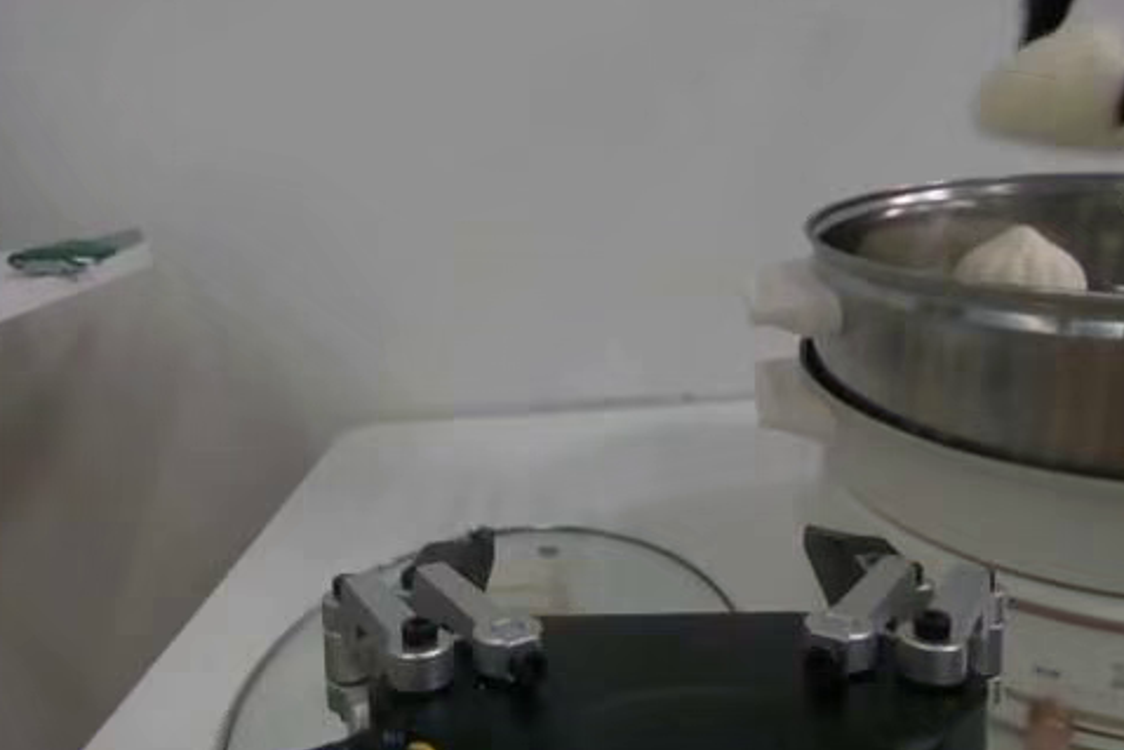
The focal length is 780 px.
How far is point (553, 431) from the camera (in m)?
0.734
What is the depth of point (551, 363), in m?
0.765
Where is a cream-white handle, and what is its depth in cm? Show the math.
Position in the image: (788, 302)
Edge pixels: (748, 298), (838, 298)
Size in pixels = 838 - 748 = 90 px
True size ≈ 4.5 cm
Distance from the camera = focal length * true size / size in pixels = 780 * 4.5 / 90 = 39.0 cm
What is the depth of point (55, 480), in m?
0.829
